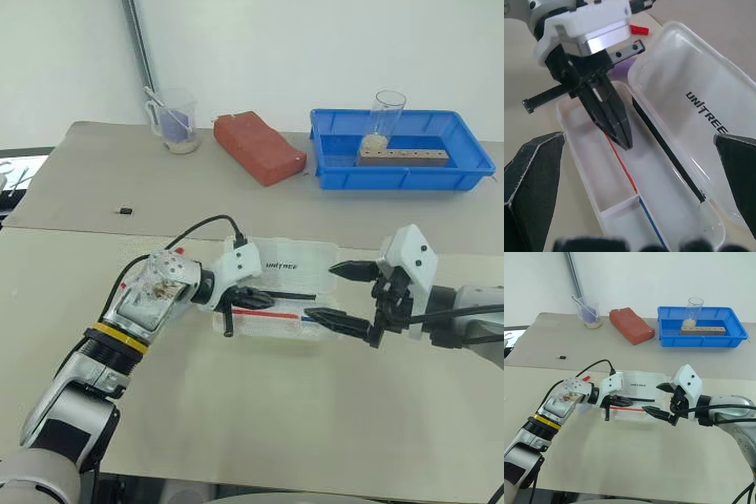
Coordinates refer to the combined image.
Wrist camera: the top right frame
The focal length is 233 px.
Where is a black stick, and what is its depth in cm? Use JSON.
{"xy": [668, 150], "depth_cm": 23.1}
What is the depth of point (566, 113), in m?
0.27
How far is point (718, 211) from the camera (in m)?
0.20
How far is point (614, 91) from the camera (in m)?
0.21
